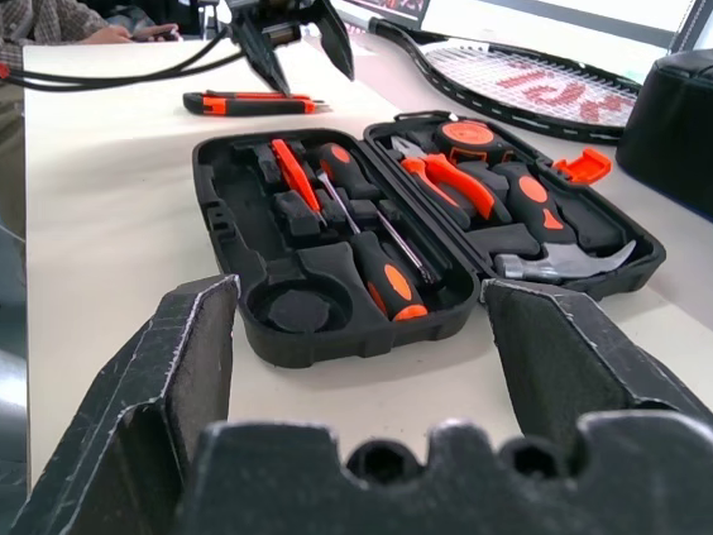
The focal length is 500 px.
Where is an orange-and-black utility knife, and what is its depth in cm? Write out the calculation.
Position in the image: (253, 103)
Endpoints: (183, 103), (327, 106)
Apparent size = sqrt((327 - 183)^2 + (106 - 103)^2) = 144 px
Real size ≈ 15.5 cm
Depth = focal length * real size / apparent size = 500 * 15.5 / 144 = 53.8 cm
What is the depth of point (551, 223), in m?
0.344
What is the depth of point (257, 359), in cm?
26.7
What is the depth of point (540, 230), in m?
0.340
